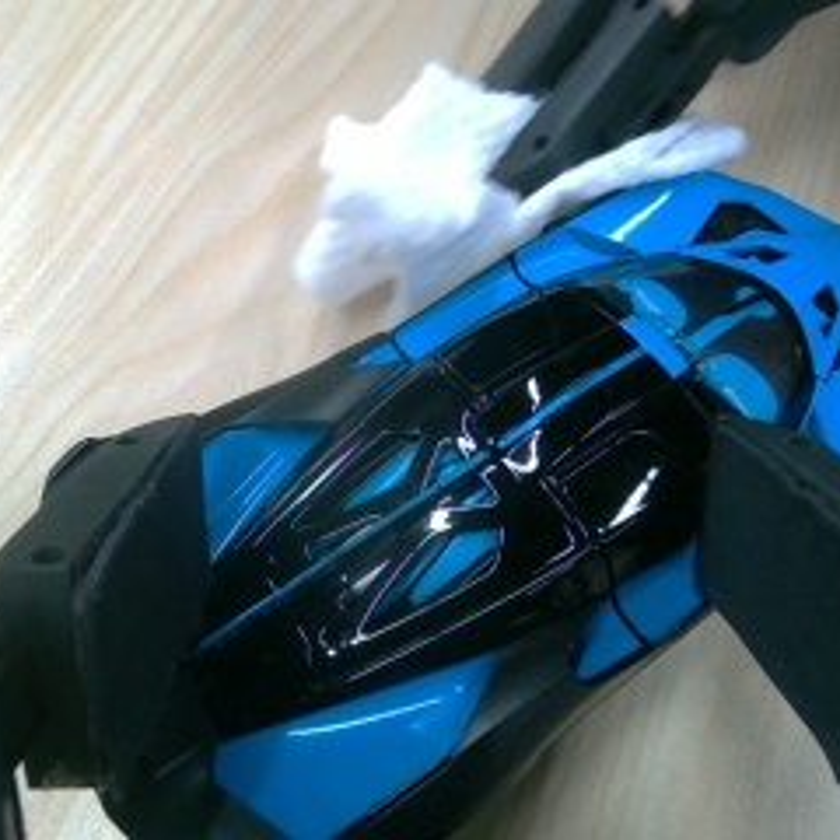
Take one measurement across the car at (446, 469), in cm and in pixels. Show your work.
Physical span ~ 5.3 cm
Edges: (351, 351), (619, 683)
Apparent span = sqrt((619 - 351)**2 + (683 - 351)**2) = 427 px
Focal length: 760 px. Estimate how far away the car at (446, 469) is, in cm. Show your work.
Depth = focal length * physical span / apparent span = 760 * 5.3 / 427 = 9.4 cm
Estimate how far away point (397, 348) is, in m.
0.10
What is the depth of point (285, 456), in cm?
9.5
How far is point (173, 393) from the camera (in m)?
0.15
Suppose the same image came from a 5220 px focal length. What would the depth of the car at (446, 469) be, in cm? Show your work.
Depth = focal length * physical span / apparent span = 5220 * 5.3 / 427 = 64.8 cm
